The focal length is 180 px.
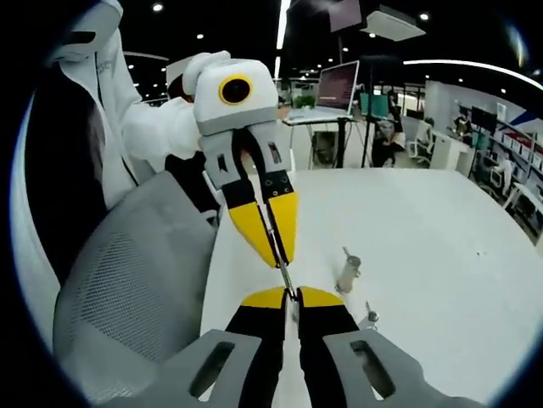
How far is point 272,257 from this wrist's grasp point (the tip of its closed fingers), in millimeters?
32

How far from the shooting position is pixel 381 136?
2.001 metres

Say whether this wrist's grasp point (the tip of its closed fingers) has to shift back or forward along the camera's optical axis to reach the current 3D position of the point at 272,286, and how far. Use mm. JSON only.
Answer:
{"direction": "forward", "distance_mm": 125}

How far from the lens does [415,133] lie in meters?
1.942

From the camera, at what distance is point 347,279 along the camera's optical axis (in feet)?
0.703

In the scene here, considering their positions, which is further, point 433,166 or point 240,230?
point 433,166

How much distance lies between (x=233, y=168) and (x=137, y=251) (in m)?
0.192

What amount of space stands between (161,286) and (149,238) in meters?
0.072

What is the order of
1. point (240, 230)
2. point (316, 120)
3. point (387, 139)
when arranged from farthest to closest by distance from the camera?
point (387, 139), point (316, 120), point (240, 230)

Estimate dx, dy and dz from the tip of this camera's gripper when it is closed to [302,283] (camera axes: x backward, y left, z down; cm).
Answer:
(-12.8, -2.7, 5.1)

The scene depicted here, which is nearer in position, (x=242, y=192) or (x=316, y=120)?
(x=242, y=192)

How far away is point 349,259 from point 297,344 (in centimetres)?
12.7

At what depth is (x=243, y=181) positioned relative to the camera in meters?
0.132

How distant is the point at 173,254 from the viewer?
246mm

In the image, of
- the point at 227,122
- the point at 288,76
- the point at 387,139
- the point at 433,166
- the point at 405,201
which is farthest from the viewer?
the point at 288,76

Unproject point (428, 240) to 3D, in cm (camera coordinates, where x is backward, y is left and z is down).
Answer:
(-29.4, -32.0, 7.1)

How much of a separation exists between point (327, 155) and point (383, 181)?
2.251m

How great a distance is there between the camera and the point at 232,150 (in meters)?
0.149

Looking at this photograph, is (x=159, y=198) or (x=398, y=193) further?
(x=398, y=193)

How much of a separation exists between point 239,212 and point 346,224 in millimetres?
292

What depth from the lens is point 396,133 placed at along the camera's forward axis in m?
1.834

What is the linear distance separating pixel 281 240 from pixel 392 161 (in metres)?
2.591

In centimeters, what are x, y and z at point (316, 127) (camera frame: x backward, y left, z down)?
(-186.0, -39.4, -90.2)

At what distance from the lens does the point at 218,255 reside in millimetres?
305

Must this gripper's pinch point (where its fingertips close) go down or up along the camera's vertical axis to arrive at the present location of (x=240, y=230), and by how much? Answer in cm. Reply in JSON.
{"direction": "up", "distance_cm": 4.7}

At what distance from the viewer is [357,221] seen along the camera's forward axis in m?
0.369

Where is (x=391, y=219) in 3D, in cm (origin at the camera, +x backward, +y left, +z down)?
(-36.5, -25.6, 2.6)
